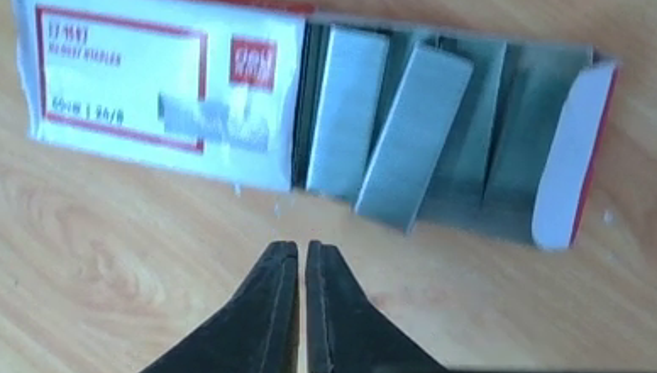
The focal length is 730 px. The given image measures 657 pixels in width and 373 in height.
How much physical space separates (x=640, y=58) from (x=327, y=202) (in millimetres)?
72

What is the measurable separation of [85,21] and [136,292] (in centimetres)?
7.6

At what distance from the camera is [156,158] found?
0.163 metres

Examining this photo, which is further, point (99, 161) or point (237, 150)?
point (99, 161)

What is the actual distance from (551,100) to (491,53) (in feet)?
0.047

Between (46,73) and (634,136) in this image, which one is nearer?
(634,136)

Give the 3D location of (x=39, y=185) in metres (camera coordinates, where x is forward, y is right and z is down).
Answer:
(0.191, -0.077, 0.000)

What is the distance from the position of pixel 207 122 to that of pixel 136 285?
0.204 feet

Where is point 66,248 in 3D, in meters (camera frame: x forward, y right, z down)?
(0.197, -0.072, 0.017)

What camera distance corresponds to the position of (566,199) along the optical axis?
0.140m

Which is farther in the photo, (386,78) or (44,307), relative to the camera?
(44,307)

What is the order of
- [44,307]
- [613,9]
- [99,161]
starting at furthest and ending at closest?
1. [44,307]
2. [99,161]
3. [613,9]

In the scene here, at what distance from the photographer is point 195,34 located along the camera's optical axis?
0.149 m

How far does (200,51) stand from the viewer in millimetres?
150

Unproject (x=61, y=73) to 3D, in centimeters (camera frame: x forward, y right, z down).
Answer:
(16.2, -6.0, -2.6)

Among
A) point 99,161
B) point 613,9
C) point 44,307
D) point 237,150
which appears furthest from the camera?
point 44,307

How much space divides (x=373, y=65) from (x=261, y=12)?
25 mm

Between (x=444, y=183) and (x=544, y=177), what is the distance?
0.020m

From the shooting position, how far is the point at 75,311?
20.5 centimetres

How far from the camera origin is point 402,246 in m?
0.167

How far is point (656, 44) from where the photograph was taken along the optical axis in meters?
0.136

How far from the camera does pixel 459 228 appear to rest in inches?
5.93

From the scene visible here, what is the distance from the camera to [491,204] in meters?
0.146
